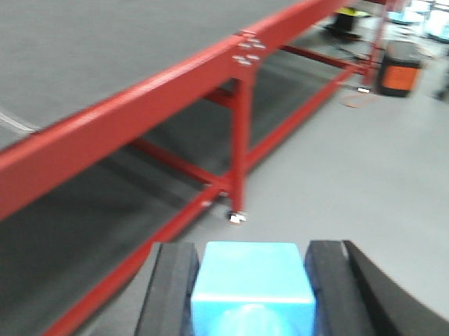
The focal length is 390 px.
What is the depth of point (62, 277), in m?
1.32
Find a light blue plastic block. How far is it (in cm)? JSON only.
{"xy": [253, 298], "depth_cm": 9.7}
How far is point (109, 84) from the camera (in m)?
0.82
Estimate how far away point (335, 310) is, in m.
0.09
